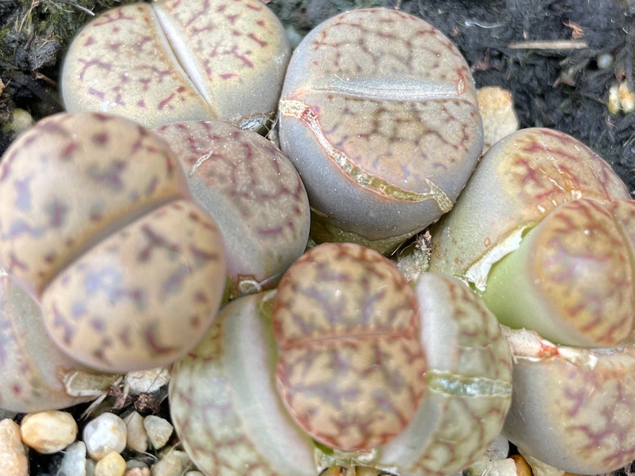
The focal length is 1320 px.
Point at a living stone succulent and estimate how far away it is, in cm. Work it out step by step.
Pixel: (575, 294)
Edge pixels: (523, 130), (627, 461)
Size in pixels = sqrt((627 - 523)^2 + (461 - 130)^2) = 347 px
Physical size: about 2.8 cm
Distance from the camera = focal length * physical size / size in pixels = 1320 * 2.8 / 347 = 10.7 cm
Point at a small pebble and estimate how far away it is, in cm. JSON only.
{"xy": [4, 460], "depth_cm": 11.1}
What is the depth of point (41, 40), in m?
0.130
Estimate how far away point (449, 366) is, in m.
0.101
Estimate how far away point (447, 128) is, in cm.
11.6
